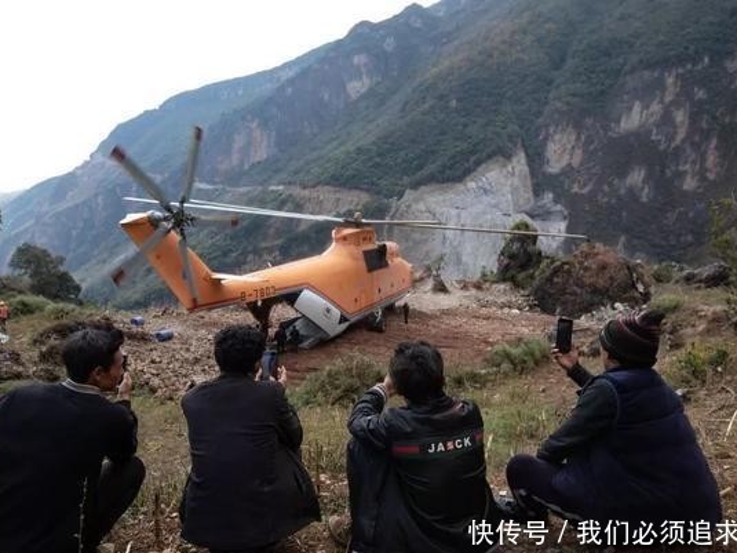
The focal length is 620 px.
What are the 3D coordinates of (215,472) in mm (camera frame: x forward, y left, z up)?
(3246, 806, -1030)

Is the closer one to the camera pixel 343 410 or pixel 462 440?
pixel 462 440

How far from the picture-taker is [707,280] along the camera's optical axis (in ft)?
59.1

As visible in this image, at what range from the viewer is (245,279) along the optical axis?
1160 centimetres

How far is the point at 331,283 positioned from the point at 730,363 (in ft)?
25.3

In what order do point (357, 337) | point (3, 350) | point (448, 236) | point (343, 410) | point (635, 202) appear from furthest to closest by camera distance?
1. point (635, 202)
2. point (448, 236)
3. point (357, 337)
4. point (3, 350)
5. point (343, 410)

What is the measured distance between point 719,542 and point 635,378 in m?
1.20

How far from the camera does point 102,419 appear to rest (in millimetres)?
3116

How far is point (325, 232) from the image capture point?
7715 cm

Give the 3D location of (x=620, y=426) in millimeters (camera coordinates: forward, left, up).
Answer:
(3216, -1309, -780)

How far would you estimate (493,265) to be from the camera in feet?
214

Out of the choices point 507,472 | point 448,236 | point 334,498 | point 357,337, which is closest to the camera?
point 507,472

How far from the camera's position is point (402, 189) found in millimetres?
77098

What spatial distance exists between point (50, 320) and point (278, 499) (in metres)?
13.1

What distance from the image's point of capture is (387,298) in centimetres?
1574

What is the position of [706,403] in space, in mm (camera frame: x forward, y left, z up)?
(6732, -3665, -1376)

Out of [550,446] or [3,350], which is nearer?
[550,446]

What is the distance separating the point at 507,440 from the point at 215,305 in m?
6.65

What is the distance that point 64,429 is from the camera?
119 inches

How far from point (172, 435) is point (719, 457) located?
5.91m

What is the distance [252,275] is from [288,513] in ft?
30.2

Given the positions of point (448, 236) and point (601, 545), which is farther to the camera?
point (448, 236)

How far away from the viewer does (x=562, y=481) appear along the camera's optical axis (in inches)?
135
